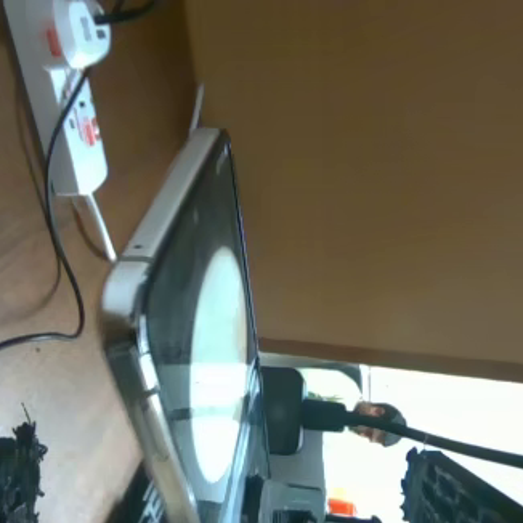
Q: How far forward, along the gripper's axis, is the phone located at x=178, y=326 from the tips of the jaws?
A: Approximately 2.0 cm.
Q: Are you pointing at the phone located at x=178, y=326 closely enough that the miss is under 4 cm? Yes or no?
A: Yes
